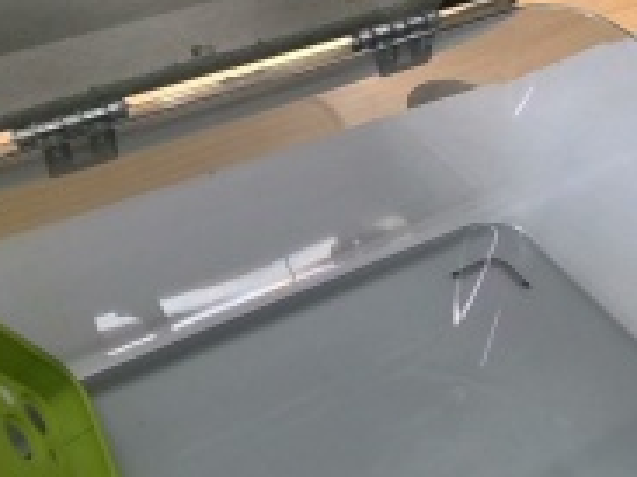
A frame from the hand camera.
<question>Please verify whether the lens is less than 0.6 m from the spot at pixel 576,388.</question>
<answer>Yes</answer>
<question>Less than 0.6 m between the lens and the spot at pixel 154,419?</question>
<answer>Yes</answer>
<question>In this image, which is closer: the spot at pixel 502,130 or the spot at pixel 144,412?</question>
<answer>Closer: the spot at pixel 144,412</answer>
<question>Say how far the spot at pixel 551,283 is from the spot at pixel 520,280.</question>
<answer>Somewhere around 0.012 m.</answer>
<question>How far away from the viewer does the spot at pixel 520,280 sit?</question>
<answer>About 0.296 m from the camera.</answer>
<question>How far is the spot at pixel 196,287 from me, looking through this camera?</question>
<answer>Maybe 0.281 m.</answer>
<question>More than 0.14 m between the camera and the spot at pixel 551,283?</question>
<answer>Yes</answer>
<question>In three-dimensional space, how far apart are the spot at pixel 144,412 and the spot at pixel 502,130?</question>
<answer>Roughly 0.163 m in a straight line.</answer>
